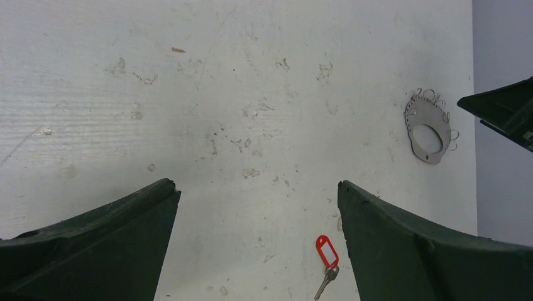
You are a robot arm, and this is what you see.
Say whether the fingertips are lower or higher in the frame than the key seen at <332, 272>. higher
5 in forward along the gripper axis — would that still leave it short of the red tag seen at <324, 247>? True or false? false
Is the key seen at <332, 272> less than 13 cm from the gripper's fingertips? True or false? false
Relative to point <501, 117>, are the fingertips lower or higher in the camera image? lower
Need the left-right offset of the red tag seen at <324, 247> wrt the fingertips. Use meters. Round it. right 0.08
